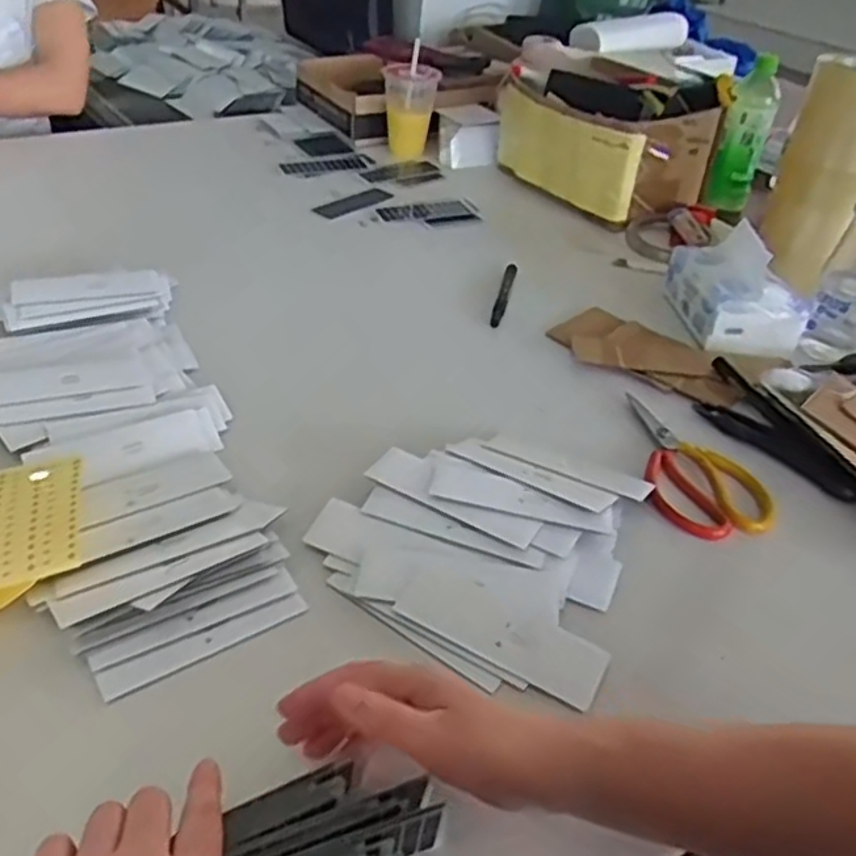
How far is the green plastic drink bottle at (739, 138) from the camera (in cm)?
115.0
